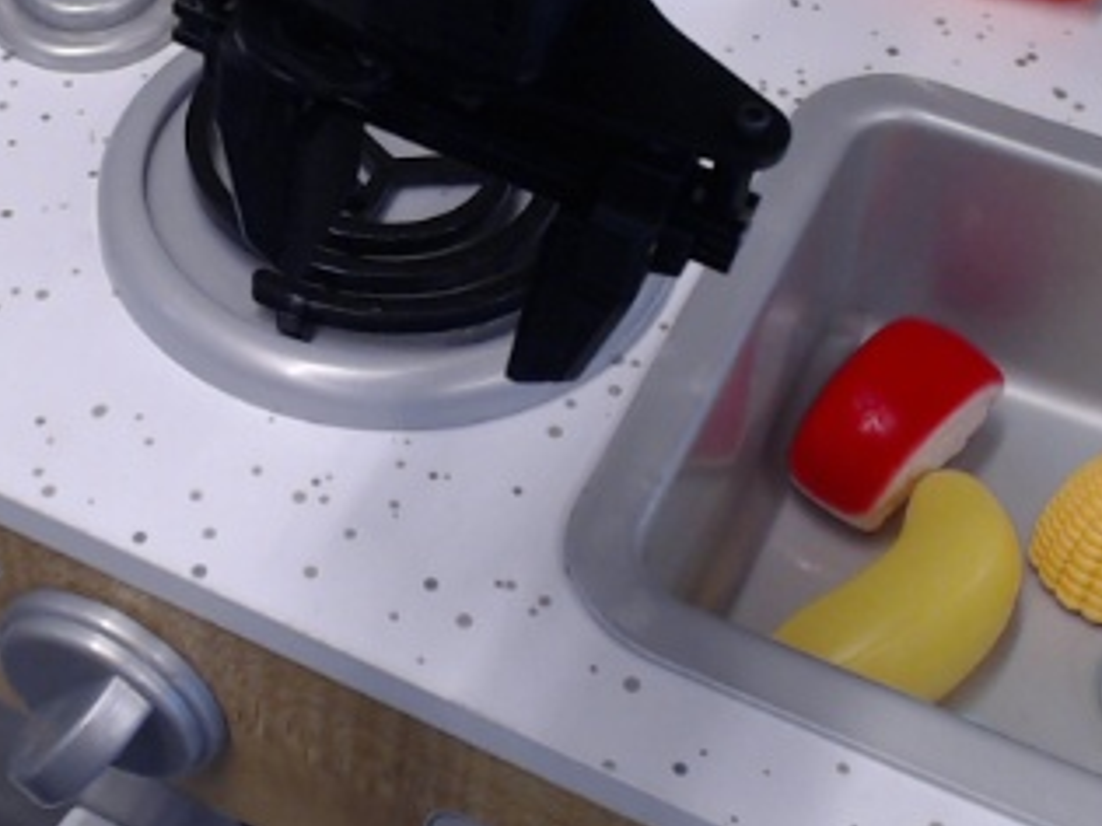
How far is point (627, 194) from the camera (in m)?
0.329
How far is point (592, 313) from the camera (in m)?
0.344
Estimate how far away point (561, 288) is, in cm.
34.3
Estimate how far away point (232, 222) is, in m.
0.375
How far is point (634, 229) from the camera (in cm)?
32.6
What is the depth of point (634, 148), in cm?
33.0
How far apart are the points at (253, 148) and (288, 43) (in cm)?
1.9
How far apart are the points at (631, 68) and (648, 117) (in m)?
0.010
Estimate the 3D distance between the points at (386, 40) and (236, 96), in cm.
3.3
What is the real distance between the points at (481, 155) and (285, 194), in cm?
4.4
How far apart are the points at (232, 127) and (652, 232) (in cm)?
7.4
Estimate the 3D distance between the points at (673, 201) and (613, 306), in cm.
2.2
